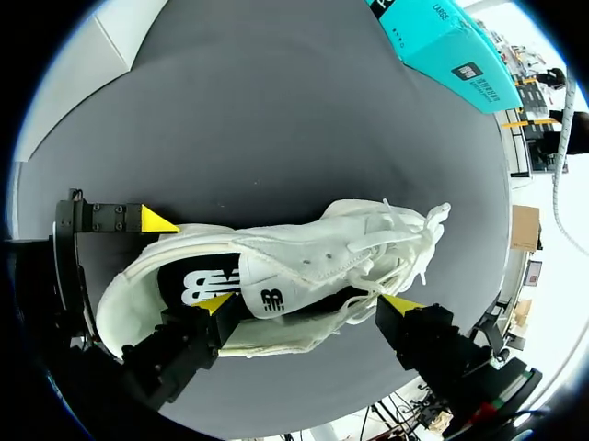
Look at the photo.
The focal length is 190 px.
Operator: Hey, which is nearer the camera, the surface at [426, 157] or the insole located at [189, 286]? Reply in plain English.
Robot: Of the surface at [426, 157] and the insole located at [189, 286], the camera is closer to the insole located at [189, 286].
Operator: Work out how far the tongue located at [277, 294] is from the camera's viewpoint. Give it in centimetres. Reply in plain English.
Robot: Measured from the camera, the tongue located at [277, 294] is 11.0 centimetres away.
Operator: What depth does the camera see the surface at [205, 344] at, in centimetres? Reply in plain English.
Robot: The surface at [205, 344] is at a depth of 6.4 centimetres.
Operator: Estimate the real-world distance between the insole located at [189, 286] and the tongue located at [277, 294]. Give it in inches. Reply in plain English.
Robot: Between the insole located at [189, 286] and the tongue located at [277, 294], the distance is 2.8 inches.
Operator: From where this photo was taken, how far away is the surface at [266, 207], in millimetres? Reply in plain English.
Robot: The surface at [266, 207] is at a depth of 173 millimetres.
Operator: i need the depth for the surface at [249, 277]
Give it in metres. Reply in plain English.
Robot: From the lens, the surface at [249, 277] is about 0.107 metres away.
